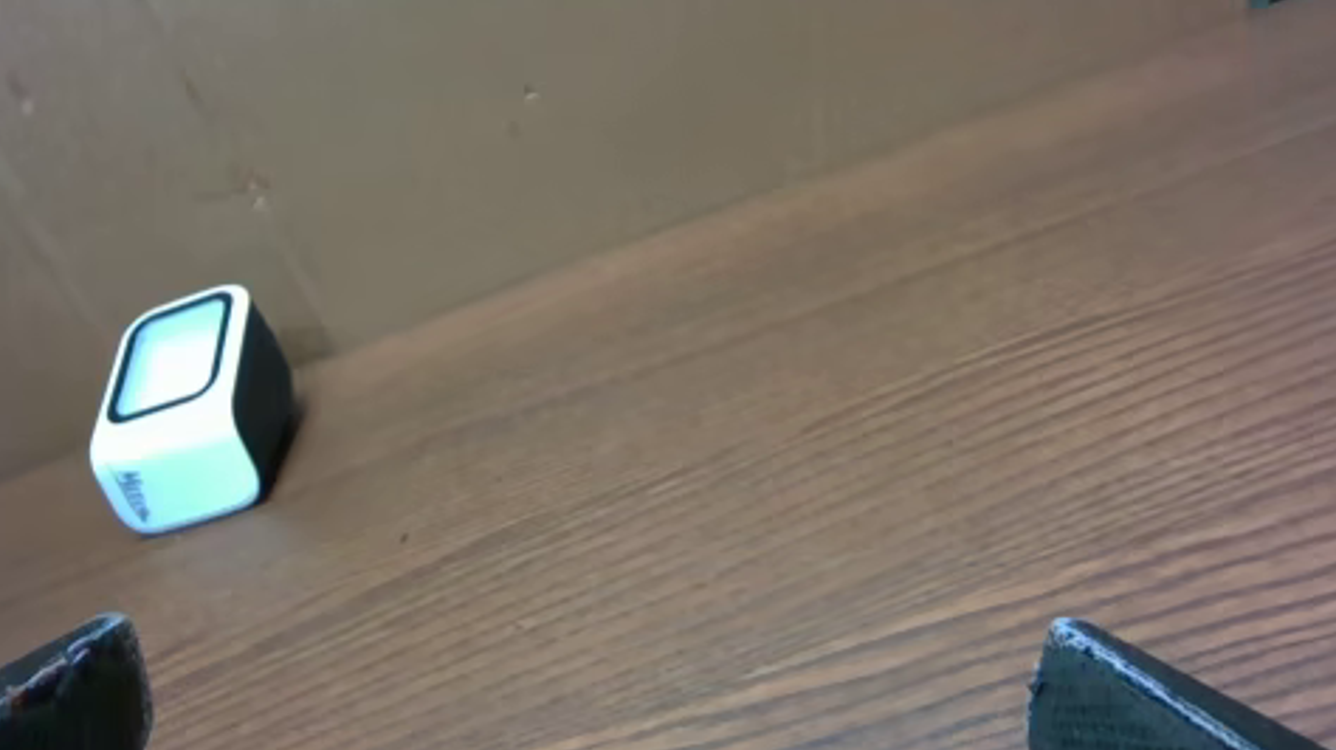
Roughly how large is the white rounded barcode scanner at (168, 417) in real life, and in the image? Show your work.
Real size ≈ 11.5 cm
Endpoints: (92, 443), (290, 377)
Apparent size = √((290 − 92)² + (443 − 377)²) = 209 px
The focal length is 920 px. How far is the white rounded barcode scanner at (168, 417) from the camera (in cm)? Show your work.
Depth = focal length × real size ÷ apparent size = 920 × 11.5 ÷ 209 = 50.6 cm
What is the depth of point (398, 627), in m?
0.385
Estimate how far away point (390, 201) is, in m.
0.615
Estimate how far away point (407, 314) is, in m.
0.652
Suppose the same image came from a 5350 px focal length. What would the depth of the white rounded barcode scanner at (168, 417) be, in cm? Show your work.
Depth = focal length × real size ÷ apparent size = 5350 × 11.5 ÷ 209 = 294.4 cm
